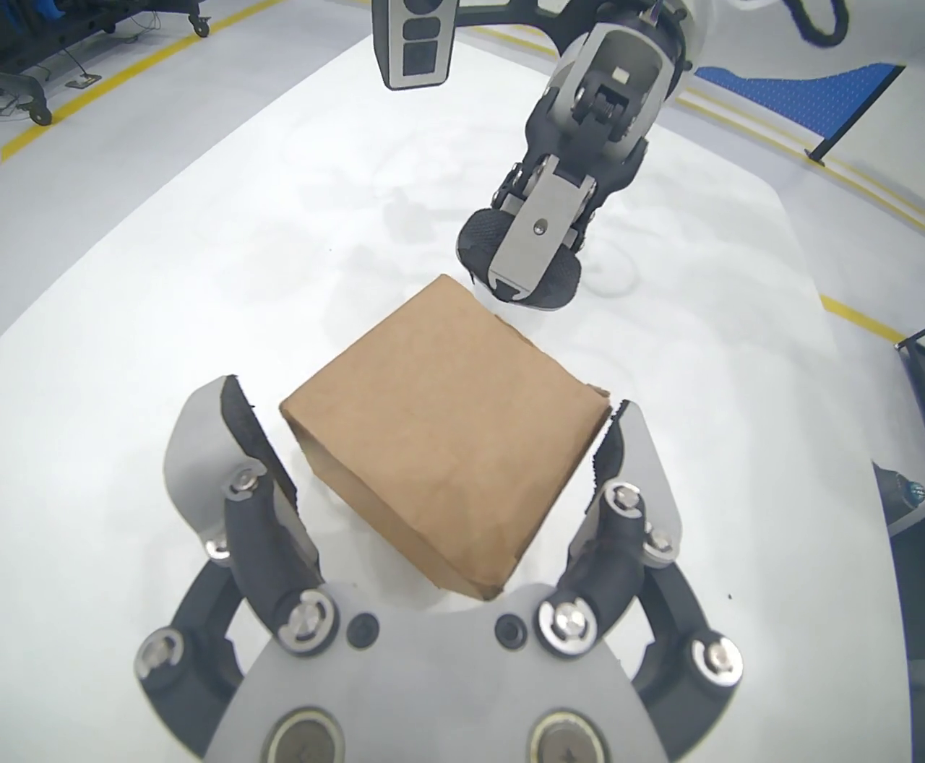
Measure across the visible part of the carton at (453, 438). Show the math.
Physical size: about 7.8 cm
Edge pixels: (339, 355), (550, 509)
Apparent size = sqrt((550 - 339)^2 + (509 - 355)^2) = 261 px
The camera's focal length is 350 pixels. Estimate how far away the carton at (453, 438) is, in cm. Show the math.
Distance from the camera = focal length * physical size / apparent size = 350 * 7.8 / 261 = 10.5 cm
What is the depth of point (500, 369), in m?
0.116
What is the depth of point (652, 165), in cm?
39.6
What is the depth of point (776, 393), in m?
0.260
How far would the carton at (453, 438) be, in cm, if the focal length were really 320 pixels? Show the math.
Distance from the camera = focal length * physical size / apparent size = 320 * 7.8 / 261 = 9.6 cm
